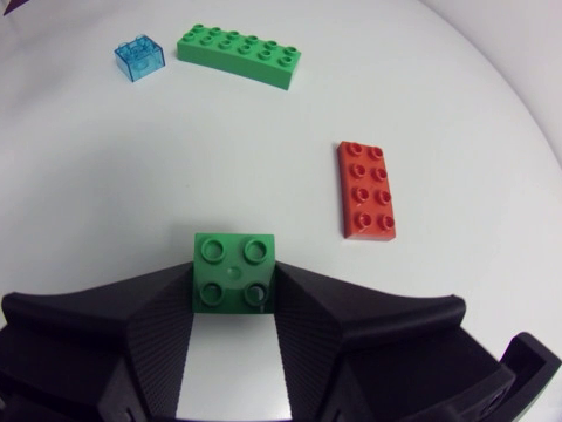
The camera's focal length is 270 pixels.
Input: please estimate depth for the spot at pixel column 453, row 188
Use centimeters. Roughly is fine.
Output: The camera sees the spot at pixel column 453, row 188 at a depth of 19 centimeters.
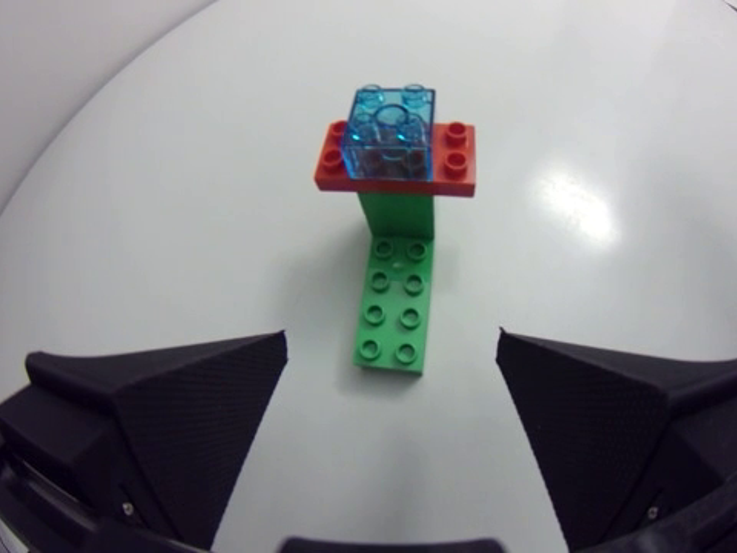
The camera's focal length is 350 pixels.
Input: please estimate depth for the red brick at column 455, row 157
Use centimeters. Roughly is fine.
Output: The camera sees the red brick at column 455, row 157 at a depth of 12 centimeters.
